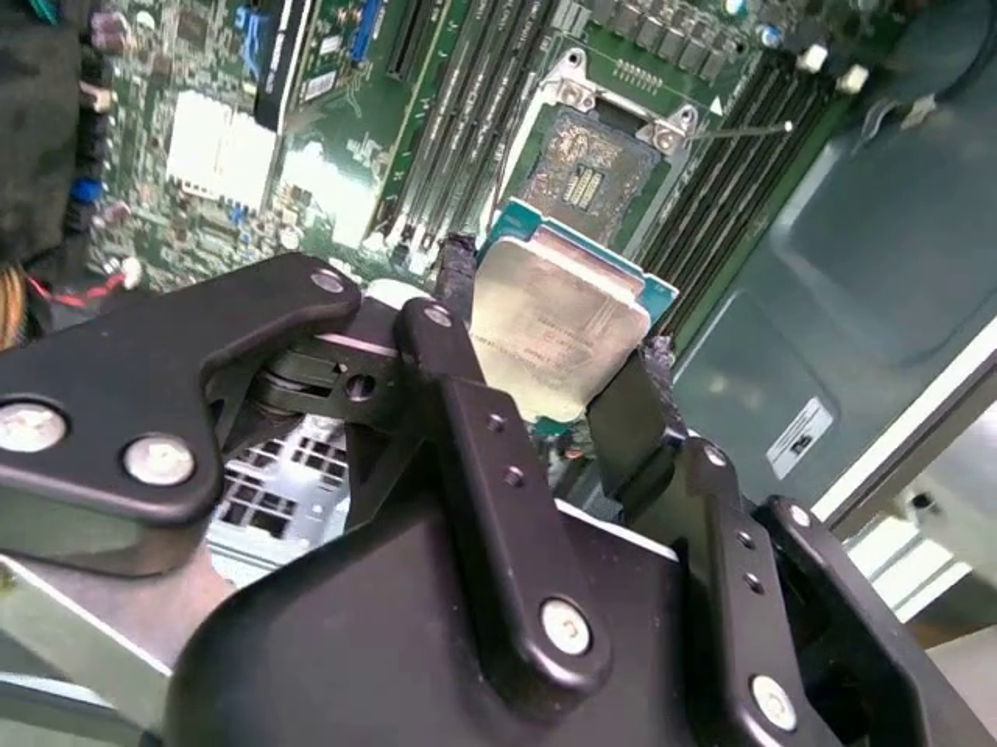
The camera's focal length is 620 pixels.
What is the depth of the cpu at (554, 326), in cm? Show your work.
True span ≈ 4.1 cm
Endpoints: (475, 280), (622, 365)
Apparent span = √((622 - 475)² + (365 - 280)²) = 170 px
Distance from the camera = focal length · true span / apparent span = 620 · 4.1 / 170 = 15.0 cm
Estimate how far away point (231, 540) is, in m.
0.31
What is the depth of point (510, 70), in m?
0.26
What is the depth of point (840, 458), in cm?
19.9
